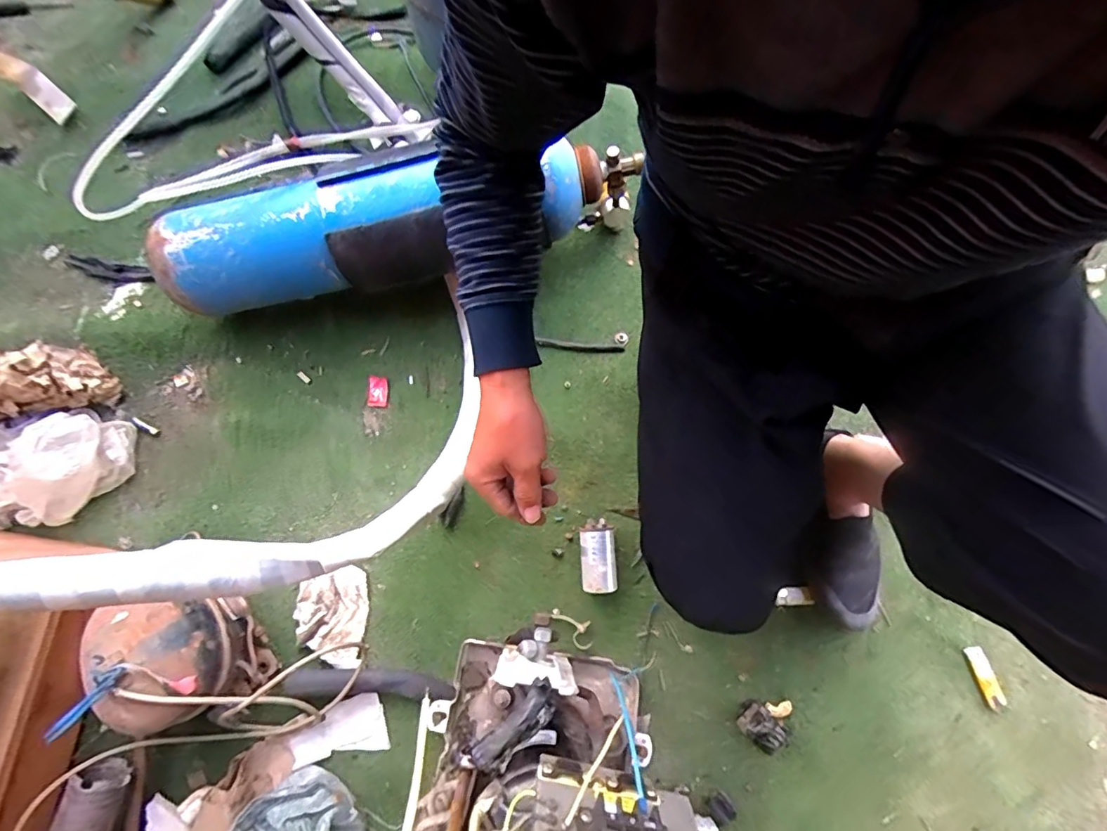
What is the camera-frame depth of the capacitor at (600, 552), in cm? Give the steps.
Edge pixels: (598, 520), (603, 595)
Physical size across the line of sight ≈ 11.0 cm
Apparent size = √((603 - 598)² + (595 - 520)²) = 75 px
Focal length ≈ 510 px
Distance from the camera = focal length × physical size / apparent size = 510 × 11.0 / 75 = 74.8 cm
